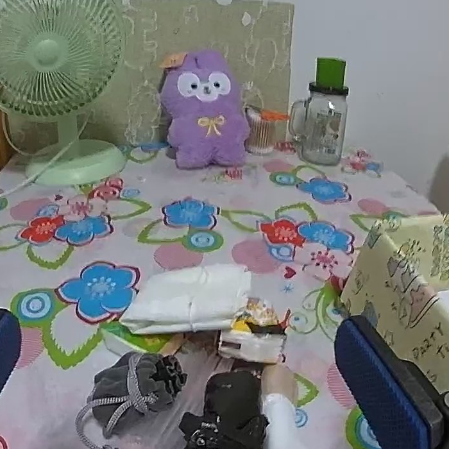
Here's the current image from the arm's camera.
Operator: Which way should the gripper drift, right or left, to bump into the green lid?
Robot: right
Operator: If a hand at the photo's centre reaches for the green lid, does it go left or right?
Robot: right
